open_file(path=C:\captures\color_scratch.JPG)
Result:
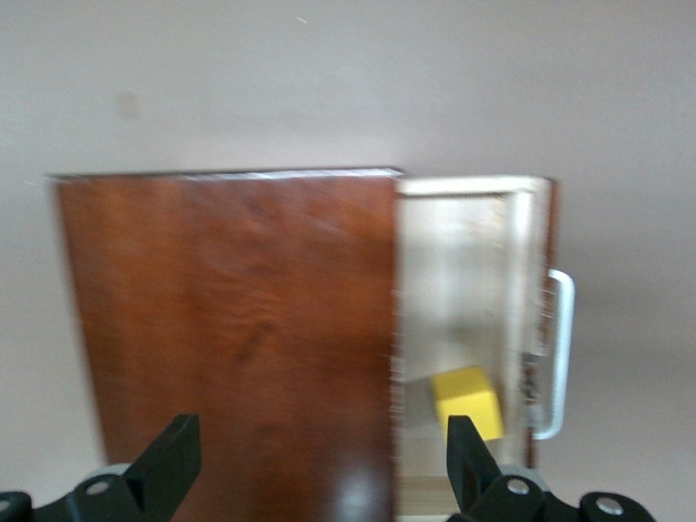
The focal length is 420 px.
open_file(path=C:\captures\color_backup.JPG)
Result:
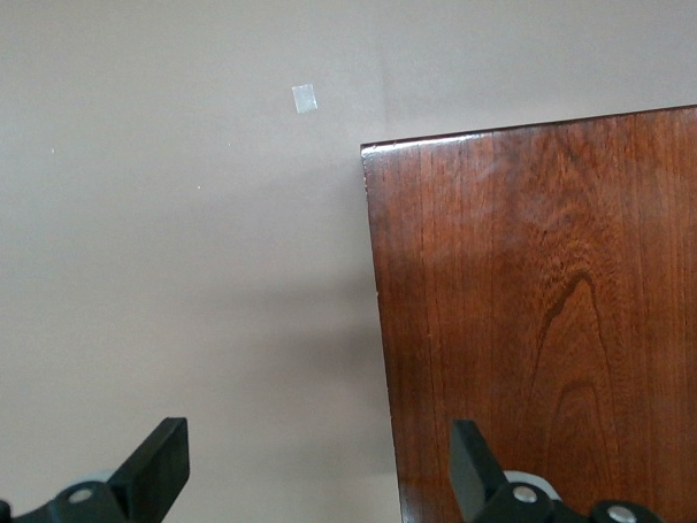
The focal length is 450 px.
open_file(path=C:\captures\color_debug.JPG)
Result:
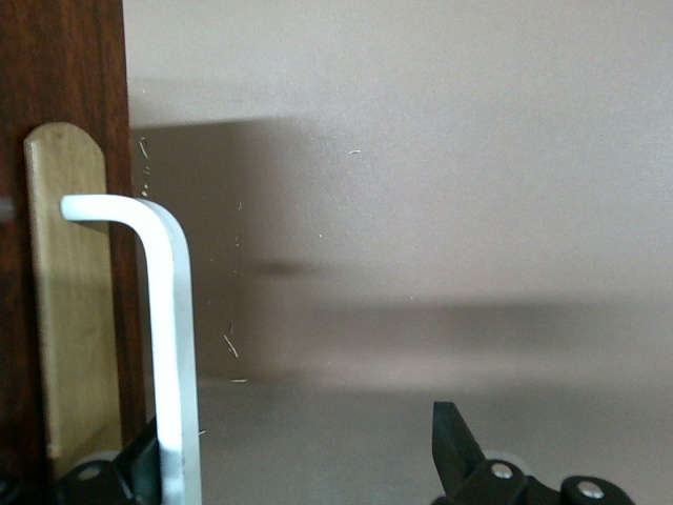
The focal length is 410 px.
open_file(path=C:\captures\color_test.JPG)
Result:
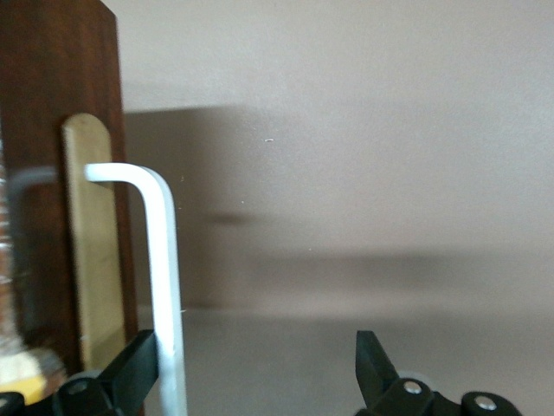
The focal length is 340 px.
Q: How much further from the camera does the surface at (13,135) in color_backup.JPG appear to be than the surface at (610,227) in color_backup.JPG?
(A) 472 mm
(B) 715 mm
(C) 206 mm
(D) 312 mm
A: C
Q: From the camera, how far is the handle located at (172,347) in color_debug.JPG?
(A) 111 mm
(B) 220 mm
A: A
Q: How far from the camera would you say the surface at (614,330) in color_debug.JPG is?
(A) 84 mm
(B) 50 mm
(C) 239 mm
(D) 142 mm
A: C
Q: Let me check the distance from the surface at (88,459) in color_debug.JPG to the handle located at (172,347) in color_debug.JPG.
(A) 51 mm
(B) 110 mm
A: A
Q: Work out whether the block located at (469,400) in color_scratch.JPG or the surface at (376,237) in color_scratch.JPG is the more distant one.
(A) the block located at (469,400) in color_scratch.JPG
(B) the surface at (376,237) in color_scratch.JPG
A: A
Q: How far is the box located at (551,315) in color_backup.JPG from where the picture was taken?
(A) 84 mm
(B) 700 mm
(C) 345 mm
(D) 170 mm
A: C
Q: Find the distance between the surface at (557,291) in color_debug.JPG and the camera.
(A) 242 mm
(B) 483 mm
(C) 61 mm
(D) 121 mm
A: A
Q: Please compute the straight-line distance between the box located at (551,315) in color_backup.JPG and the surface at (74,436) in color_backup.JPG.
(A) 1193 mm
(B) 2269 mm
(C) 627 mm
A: C
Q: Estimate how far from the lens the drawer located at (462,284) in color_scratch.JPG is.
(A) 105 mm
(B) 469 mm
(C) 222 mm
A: B
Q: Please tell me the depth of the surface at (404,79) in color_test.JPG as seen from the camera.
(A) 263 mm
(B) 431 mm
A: A
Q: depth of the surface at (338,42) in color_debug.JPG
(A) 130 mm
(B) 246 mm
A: B
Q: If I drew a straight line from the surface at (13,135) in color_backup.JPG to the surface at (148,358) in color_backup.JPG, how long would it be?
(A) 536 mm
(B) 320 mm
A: B
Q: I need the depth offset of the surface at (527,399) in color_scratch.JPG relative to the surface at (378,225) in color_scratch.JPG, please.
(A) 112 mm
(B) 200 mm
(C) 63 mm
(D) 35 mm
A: C
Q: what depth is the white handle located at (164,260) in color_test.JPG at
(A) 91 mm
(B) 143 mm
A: B
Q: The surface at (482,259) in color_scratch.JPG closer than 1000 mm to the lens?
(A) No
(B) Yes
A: B
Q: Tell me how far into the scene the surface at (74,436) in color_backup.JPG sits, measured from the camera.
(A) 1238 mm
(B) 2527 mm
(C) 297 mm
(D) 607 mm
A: D
